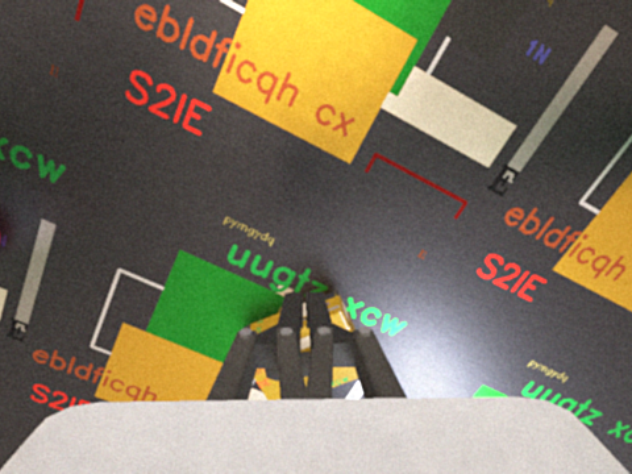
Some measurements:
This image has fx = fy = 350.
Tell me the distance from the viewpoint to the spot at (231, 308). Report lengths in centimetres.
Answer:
Somewhere near 29.0 centimetres.
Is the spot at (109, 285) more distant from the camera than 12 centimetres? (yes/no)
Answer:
Yes.
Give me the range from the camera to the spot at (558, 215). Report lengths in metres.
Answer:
Around 0.274 metres.
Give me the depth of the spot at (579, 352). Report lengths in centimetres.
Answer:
That's 31.7 centimetres.
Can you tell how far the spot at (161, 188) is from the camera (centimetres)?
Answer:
Its depth is about 25.5 centimetres.
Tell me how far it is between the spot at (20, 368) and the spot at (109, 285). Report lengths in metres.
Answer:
About 0.128 metres apart.
